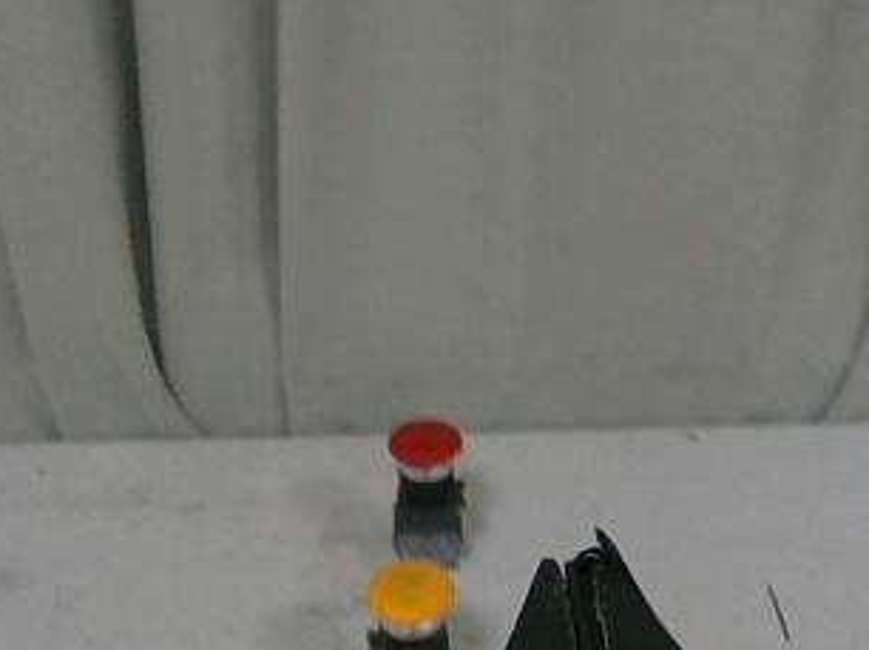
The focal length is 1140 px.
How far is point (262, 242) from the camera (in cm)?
61.9
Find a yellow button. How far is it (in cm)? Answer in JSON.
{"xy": [410, 594], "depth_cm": 47.5}
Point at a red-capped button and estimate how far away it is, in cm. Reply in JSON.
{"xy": [427, 441], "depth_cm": 57.2}
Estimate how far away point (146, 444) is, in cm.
70.0
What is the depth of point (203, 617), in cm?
57.1
